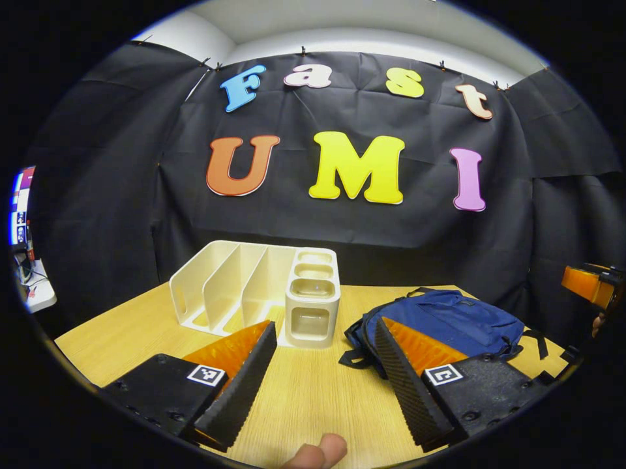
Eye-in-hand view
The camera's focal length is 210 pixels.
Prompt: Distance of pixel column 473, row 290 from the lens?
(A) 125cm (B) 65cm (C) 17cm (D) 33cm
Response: B

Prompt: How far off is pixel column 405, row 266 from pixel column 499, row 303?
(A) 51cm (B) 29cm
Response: A

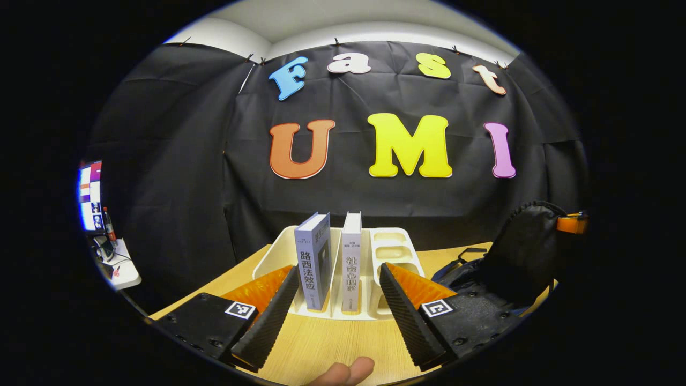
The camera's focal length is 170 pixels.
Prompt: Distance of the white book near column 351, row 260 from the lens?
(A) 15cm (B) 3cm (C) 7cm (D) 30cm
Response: D

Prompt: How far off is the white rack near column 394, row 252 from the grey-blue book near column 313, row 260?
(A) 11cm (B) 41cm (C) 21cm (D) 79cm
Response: C

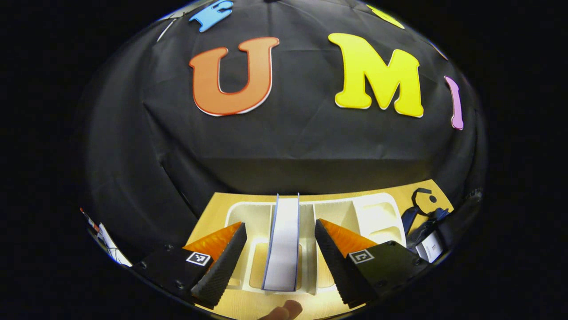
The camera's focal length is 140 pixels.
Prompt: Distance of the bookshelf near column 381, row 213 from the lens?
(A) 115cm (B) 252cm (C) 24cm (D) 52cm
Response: C

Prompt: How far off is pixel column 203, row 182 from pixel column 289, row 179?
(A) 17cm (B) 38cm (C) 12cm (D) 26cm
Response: B

